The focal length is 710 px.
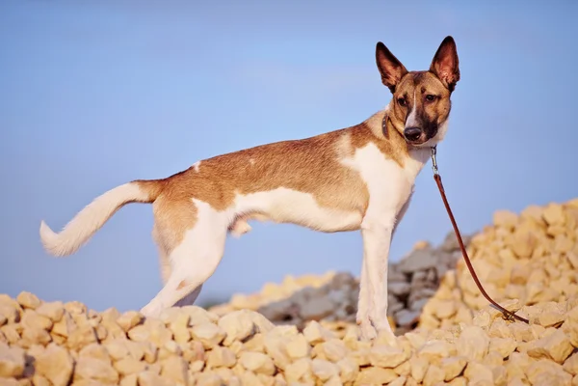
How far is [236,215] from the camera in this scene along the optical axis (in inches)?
238

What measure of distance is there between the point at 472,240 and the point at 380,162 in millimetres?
5008

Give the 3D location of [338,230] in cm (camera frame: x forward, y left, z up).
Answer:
(629, -44, -33)

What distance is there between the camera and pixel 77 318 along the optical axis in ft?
14.2

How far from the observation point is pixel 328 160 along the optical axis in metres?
6.32

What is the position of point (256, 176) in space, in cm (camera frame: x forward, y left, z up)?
(616, 28, 15)

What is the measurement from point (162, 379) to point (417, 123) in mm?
2891

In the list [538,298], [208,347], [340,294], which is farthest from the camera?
[340,294]

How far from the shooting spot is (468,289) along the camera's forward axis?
9453 millimetres

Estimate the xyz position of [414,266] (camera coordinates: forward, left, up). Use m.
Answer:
(10.37, -1.83, -1.08)

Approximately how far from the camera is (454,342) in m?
5.09

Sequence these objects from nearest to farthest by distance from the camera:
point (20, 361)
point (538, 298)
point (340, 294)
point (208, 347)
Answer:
1. point (20, 361)
2. point (208, 347)
3. point (538, 298)
4. point (340, 294)

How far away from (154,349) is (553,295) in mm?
5936

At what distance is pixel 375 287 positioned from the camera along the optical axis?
5.93 metres

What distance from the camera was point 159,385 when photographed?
402cm

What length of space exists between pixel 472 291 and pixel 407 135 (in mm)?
4362

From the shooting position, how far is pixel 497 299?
8930 millimetres

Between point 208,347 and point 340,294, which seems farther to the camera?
point 340,294

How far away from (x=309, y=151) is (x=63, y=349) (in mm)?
3111

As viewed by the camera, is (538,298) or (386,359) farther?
(538,298)

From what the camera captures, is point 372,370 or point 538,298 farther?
point 538,298

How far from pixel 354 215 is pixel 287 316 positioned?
431 centimetres

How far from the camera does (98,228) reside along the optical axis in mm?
5824
